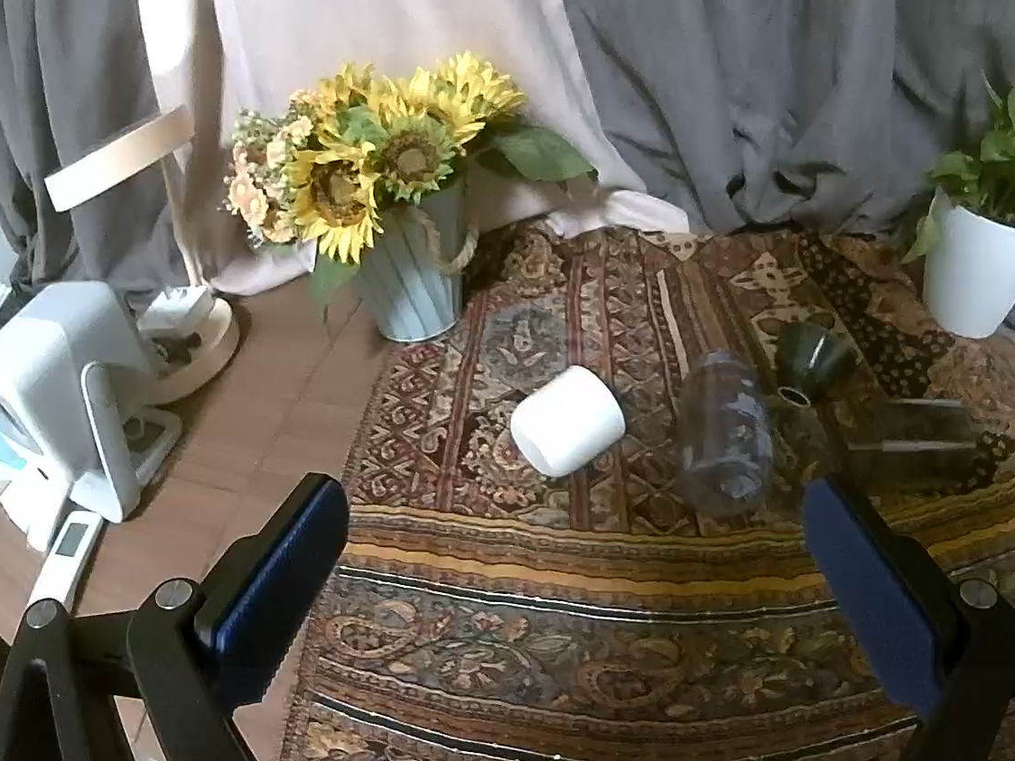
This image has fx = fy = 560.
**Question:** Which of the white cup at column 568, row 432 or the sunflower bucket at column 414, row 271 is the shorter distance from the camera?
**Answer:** That's the white cup.

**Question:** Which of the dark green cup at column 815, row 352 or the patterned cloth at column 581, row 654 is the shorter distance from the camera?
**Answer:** That's the patterned cloth.

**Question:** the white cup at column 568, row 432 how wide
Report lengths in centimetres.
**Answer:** About 8 cm across.

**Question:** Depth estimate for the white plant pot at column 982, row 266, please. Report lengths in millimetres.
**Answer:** The camera is 445 mm from the white plant pot at column 982, row 266.

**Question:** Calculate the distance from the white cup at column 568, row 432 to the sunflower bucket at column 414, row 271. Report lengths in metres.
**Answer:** Around 0.22 m.

